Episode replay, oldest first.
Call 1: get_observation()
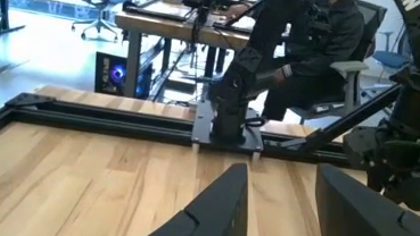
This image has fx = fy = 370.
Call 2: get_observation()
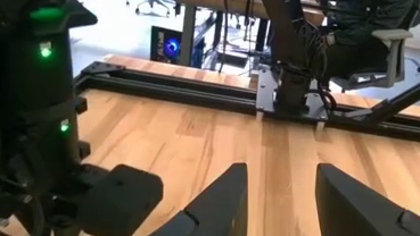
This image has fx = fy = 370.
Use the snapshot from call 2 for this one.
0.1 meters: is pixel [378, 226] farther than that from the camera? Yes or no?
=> no
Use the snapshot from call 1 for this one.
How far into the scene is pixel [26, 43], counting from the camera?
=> approx. 3.97 meters
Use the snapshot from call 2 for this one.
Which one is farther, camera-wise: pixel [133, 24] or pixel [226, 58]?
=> pixel [133, 24]
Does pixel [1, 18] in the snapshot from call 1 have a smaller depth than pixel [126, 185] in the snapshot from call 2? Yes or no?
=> no
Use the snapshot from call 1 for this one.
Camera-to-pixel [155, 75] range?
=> approx. 2.77 meters
